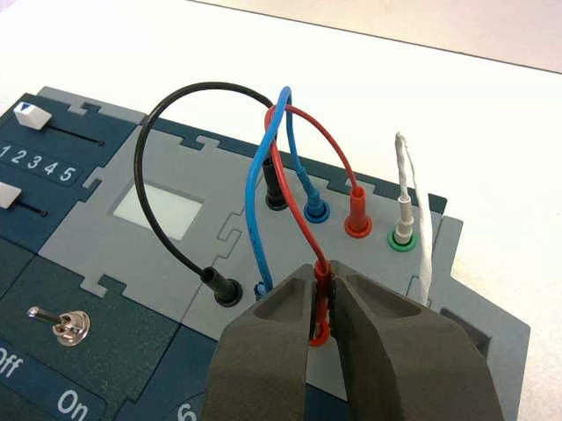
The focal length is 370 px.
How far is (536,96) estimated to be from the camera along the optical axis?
0.305 meters

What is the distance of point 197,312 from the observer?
0.186 meters

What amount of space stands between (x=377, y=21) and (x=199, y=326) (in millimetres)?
321

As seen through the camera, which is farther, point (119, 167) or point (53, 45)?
point (53, 45)

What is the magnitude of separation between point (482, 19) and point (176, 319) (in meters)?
0.331

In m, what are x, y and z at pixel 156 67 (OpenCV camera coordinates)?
(-0.127, -0.146, 0.387)

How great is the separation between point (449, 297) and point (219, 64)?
1.016 ft

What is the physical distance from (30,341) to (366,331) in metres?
0.186

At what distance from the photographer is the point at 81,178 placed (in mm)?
244

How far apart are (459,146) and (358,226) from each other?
0.516ft

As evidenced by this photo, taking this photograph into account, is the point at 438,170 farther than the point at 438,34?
No

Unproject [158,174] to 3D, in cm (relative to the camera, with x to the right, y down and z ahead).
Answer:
(-7.6, -2.2, 23.5)

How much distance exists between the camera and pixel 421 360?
0.071m

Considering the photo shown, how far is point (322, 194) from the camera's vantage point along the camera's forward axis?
0.211m

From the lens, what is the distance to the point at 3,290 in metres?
0.211

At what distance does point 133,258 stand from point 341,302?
0.138 m

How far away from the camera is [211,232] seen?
0.683 feet

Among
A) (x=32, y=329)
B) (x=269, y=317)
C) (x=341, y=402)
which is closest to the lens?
(x=269, y=317)

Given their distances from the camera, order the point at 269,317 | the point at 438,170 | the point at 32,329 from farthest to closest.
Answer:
1. the point at 438,170
2. the point at 32,329
3. the point at 269,317

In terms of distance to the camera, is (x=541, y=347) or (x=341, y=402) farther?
(x=541, y=347)

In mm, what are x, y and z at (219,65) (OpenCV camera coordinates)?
(-60, -145, 374)

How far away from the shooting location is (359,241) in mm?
192

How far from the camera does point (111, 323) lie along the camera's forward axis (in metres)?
0.191
